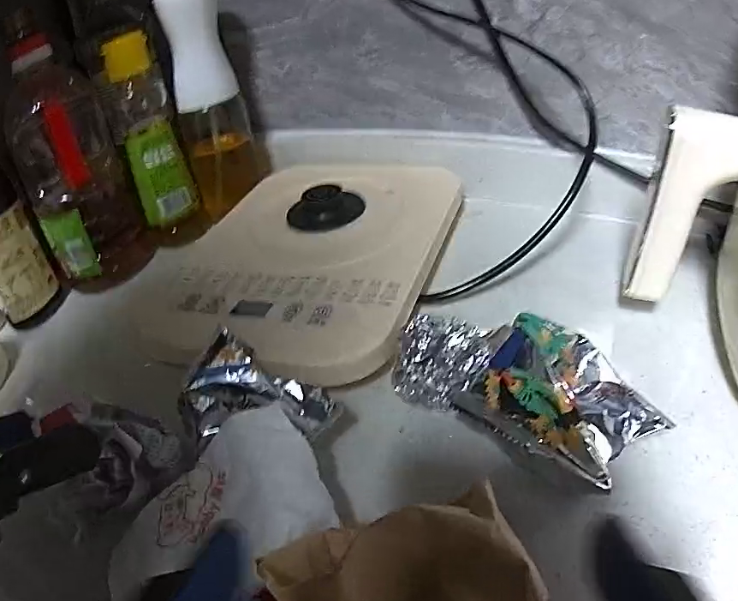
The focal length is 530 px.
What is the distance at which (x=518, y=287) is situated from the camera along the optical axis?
32.4 centimetres

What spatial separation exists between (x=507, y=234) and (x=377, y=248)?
0.104m

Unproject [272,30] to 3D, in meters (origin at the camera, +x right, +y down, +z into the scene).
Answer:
(-0.085, -0.232, 0.404)

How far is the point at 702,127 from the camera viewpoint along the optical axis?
0.660ft

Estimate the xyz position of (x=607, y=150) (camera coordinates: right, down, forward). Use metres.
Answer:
(0.177, -0.119, 0.362)

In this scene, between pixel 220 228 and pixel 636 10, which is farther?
pixel 220 228

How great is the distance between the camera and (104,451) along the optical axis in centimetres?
20.7

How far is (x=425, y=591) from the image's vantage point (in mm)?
108

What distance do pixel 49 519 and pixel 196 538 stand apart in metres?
0.116

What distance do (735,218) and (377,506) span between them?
0.832 feet

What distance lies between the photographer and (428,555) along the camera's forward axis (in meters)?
0.109

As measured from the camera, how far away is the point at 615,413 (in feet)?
0.648

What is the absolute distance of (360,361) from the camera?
0.256 meters

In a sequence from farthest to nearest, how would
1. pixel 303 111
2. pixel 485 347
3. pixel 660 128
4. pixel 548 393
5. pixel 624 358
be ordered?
pixel 303 111
pixel 660 128
pixel 624 358
pixel 485 347
pixel 548 393

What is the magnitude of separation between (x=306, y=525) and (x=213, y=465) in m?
0.055

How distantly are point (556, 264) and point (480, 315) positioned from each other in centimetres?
7.5

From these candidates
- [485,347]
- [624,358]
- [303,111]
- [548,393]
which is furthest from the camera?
[303,111]

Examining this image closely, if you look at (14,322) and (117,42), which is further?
(14,322)

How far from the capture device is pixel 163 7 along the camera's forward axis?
1.108 feet

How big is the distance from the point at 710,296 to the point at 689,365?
2.92 inches

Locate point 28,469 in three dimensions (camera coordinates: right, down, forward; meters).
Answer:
(-0.119, 0.052, 0.148)

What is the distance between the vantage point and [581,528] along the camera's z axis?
192mm
